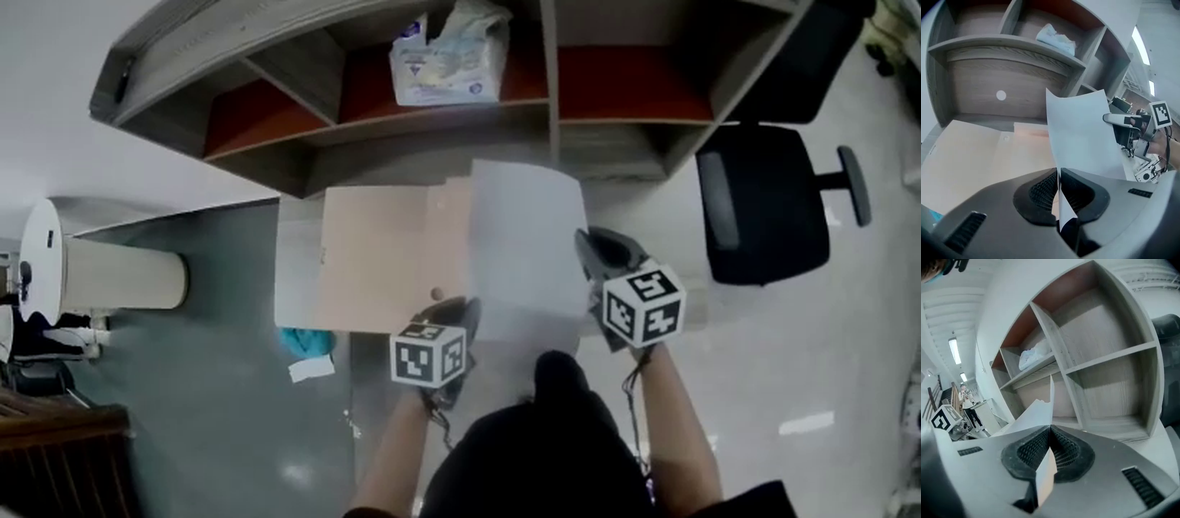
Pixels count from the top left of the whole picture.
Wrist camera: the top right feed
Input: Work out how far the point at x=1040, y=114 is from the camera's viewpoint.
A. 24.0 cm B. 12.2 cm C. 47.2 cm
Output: C.
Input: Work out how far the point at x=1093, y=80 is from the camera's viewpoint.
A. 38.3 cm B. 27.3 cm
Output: A.
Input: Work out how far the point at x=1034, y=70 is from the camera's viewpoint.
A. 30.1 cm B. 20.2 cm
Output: A.
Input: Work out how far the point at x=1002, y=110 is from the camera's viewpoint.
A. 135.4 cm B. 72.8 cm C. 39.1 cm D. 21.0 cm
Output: C.
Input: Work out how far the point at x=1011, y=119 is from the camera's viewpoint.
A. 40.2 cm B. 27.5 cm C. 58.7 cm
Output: A.
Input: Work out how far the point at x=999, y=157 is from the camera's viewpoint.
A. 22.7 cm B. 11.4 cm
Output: A.
